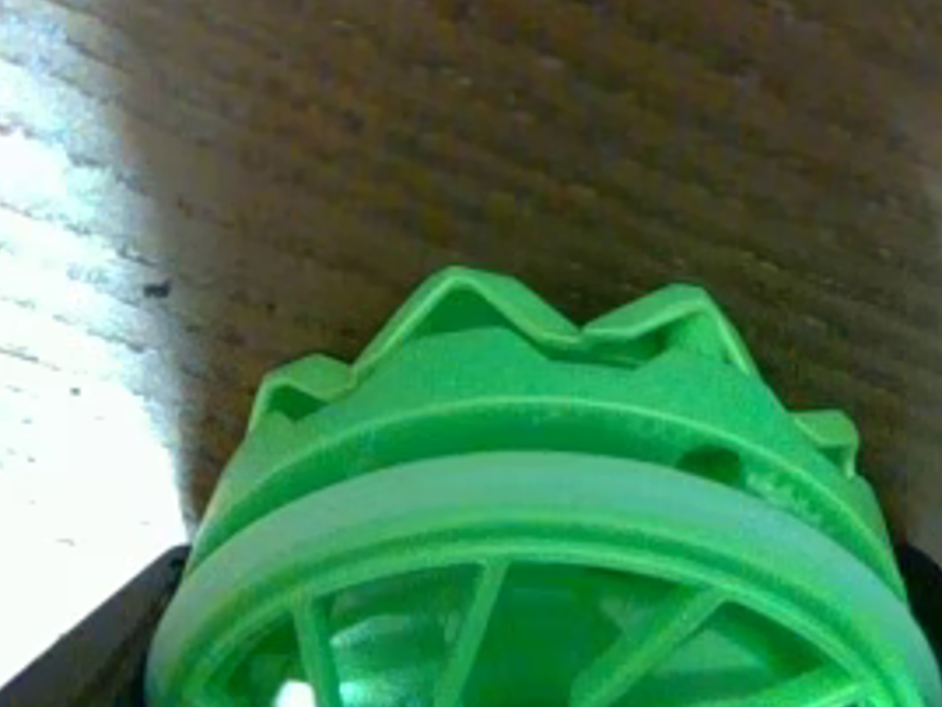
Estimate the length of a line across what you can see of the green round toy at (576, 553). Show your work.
Real span ≈ 4.7 cm
Endpoints: (194, 553), (891, 553)
Apparent span = 891 − 194 = 697 px
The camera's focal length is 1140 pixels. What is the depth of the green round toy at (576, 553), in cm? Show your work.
Depth = focal length × real span / apparent span = 1140 × 4.7 / 697 = 7.7 cm
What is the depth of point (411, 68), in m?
0.07
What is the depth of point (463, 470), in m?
0.07
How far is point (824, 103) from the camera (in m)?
0.07
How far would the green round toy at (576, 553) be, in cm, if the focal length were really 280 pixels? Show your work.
Depth = focal length × real span / apparent span = 280 × 4.7 / 697 = 1.9 cm
